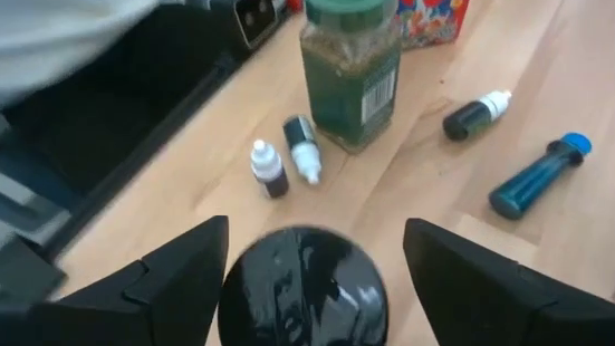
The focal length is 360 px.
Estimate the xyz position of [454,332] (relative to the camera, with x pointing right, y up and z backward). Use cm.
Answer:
(3.3, -3.5, -8.2)

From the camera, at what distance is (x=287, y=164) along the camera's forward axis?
24.7cm

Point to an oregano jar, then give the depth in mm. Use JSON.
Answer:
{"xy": [351, 56], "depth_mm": 177}

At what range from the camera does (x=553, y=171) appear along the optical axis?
0.206m

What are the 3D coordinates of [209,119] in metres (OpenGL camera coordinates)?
(-0.077, 0.041, -0.277)

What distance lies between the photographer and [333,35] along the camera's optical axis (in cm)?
16.9

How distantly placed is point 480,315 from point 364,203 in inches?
6.03

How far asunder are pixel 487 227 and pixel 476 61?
0.133 m

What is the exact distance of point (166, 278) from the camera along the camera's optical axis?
0.066m

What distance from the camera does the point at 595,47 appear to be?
267 mm

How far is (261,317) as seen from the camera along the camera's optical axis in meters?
0.090

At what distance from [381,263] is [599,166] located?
0.143 meters

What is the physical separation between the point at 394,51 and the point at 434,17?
0.333 ft

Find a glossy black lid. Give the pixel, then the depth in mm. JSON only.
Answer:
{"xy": [304, 294], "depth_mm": 92}

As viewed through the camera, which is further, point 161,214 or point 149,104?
point 149,104

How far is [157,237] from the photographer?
9.07 inches

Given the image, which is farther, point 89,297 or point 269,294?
point 269,294

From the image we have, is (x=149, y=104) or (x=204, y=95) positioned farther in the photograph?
(x=149, y=104)

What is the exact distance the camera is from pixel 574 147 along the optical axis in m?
0.210
